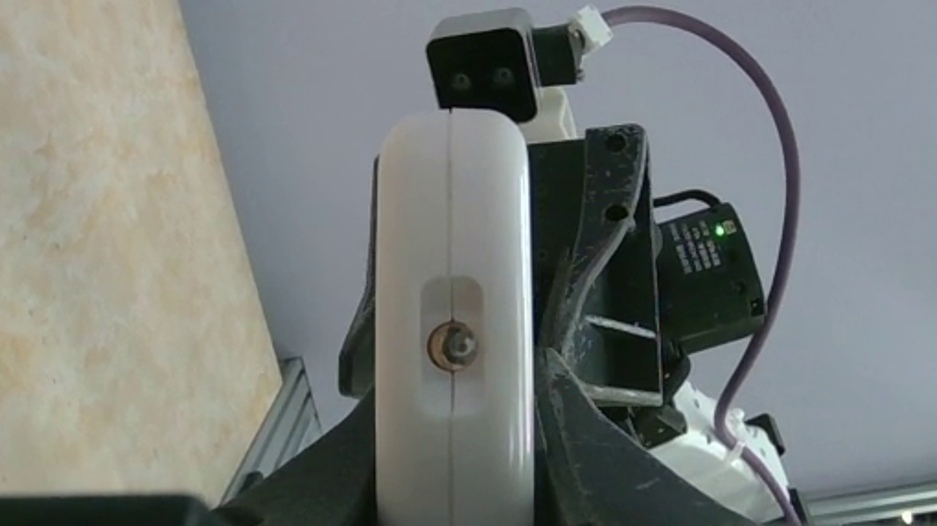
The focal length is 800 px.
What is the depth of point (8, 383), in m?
0.408
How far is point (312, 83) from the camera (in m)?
0.810
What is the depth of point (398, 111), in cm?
82.0
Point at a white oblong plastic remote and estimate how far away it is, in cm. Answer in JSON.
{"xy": [455, 333], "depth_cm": 8.7}
